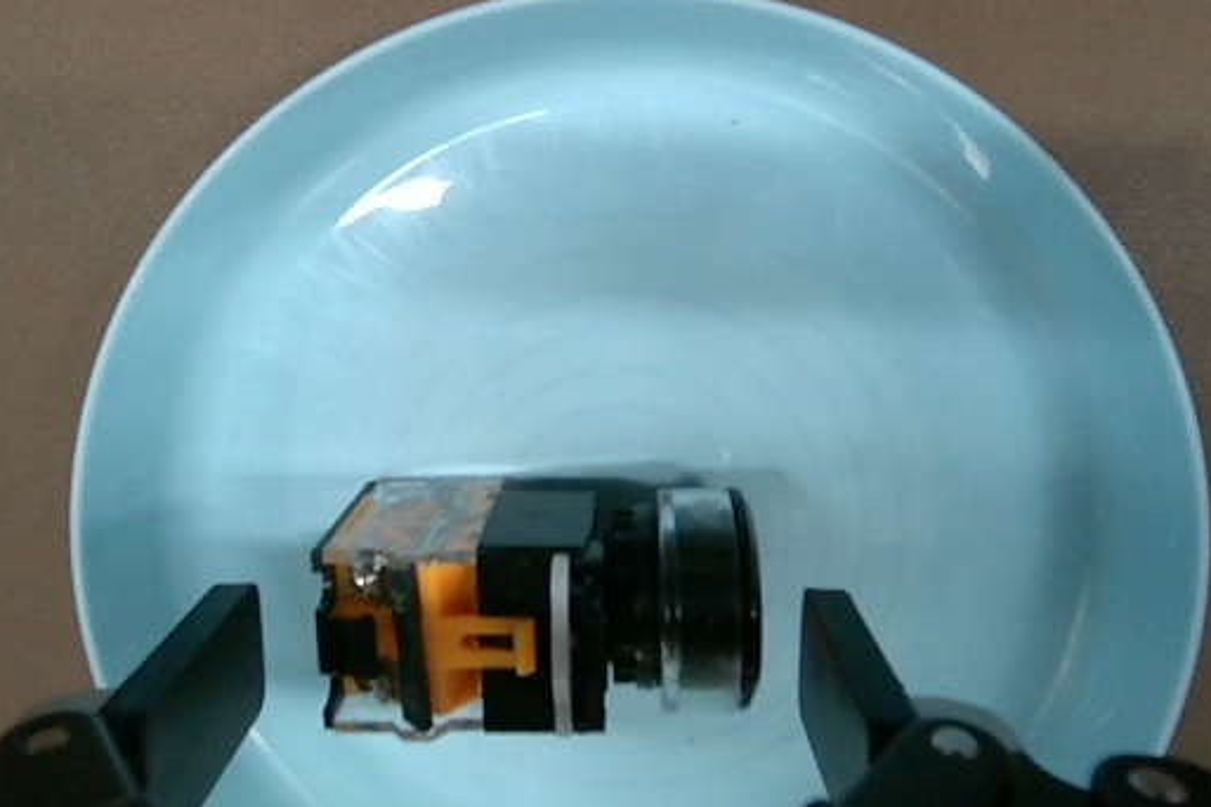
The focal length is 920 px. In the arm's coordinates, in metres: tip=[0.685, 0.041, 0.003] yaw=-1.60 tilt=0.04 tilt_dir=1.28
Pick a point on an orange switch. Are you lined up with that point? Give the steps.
Orange switch: at (539, 609)
Where the gripper would land: (531, 639)
Offset right in the image ≈ 0.004 m
Offset up in the image ≈ 0.018 m
Image right, in the arm's axes = (cos(yaw), sin(yaw)) = (cos(-1.60), sin(-1.60)) = (-0.029, -1.000)
Image up, in the arm's axes = (-sin(yaw), cos(yaw)) = (1.000, -0.029)
Move = offset right × image right + offset up × image up = 0.004 × (-0.029, -1.000) + 0.018 × (1.000, -0.029) = (0.018, -0.005) m
Target = tip + move = (0.685, 0.041) + (0.018, -0.005) = (0.703, 0.036) m
Length of the move = √(0.018² + (-0.005)²) = 0.019 m
Lined up (within 0.02 m)? 0.019 < 0.02, so yes
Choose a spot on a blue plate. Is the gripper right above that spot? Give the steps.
Blue plate: at (629, 189)
Where the gripper would land: (531, 639)
Offset right in the image ≈ 0.019 m
Offset up in the image ≈ 0.081 m
Image right, in the arm's axes = (cos(yaw), sin(yaw)) = (cos(-1.60), sin(-1.60)) = (-0.029, -1.000)
Image up, in the arm's axes = (-sin(yaw), cos(yaw)) = (1.000, -0.029)
Move = offset right × image right + offset up × image up = 0.019 × (-0.029, -1.000) + 0.081 × (1.000, -0.029) = (0.080, -0.021) m
Target = tip + move = (0.685, 0.041) + (0.080, -0.021) = (0.765, 0.020) m
Length of the move = √(0.080² + (-0.021)²) = 0.083 m
Lined up (within 0.02 m)? 0.083 ≥ 0.02, so no
